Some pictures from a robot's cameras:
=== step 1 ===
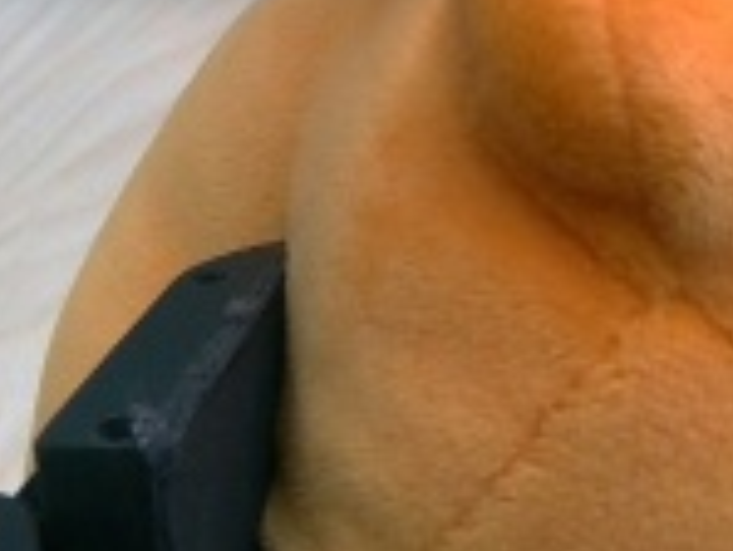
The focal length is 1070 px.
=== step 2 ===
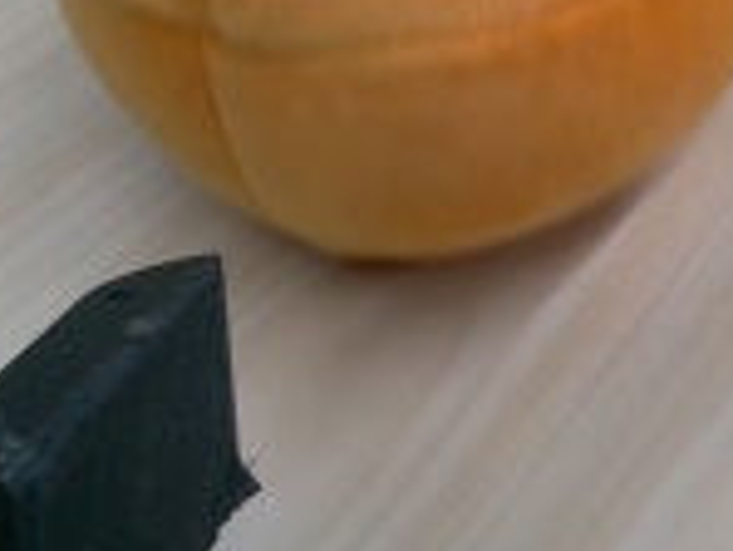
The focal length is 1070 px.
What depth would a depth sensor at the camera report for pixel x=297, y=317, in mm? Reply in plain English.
About 200 millimetres from the camera.
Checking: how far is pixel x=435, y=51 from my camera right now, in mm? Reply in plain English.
Roughly 144 millimetres from the viewpoint.
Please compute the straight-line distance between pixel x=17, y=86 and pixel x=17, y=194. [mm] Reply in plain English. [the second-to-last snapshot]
Looks like 41 millimetres.
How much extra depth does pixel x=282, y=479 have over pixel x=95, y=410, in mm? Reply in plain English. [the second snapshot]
I'd say 104 millimetres.
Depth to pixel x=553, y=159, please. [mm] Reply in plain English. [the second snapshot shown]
The camera is 163 millimetres from pixel x=553, y=159.
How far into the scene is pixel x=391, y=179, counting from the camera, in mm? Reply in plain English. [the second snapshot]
Looks like 160 millimetres.
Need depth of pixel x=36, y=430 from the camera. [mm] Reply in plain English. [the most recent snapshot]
About 73 millimetres.
